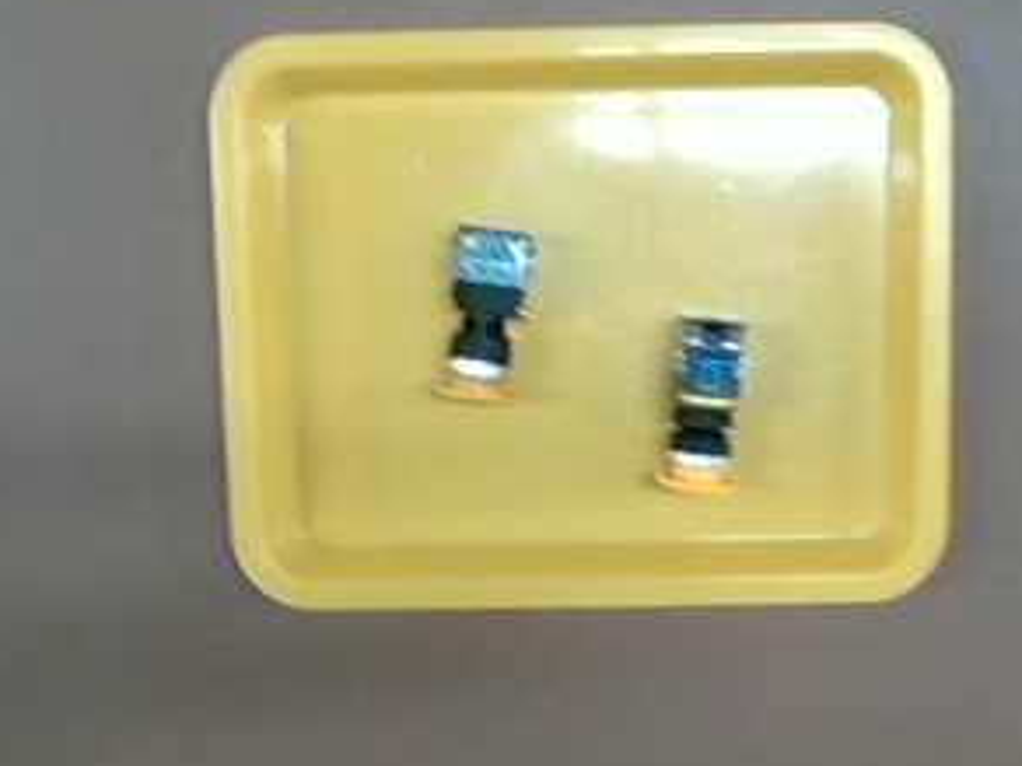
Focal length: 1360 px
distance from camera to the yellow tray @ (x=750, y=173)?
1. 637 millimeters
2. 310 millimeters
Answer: 1
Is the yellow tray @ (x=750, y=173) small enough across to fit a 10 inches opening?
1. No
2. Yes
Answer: 1
